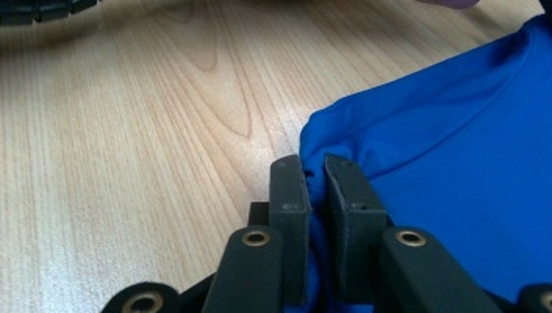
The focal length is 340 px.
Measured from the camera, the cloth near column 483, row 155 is 9.9 cm away.
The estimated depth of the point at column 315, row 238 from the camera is 8.6 cm.
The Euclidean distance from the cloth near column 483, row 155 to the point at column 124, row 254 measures 11.4 cm.
